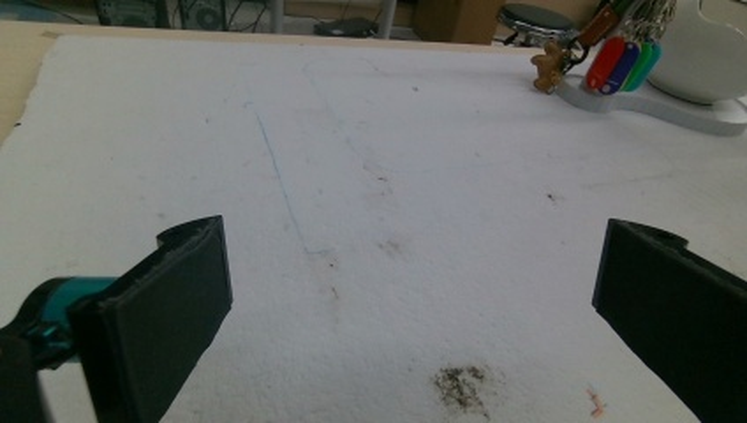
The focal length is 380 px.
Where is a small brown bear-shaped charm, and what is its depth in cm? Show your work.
Pixel: (548, 62)
Endpoints: (535, 56), (561, 78)
Size in pixels = sqrt((561 - 535)^2 + (78 - 56)^2) = 34 px
Physical size: about 3.4 cm
Depth = focal length * physical size / size in pixels = 380 * 3.4 / 34 = 38.0 cm
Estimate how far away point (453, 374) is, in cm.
15.3
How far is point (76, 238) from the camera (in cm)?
16.8
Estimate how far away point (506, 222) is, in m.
0.229
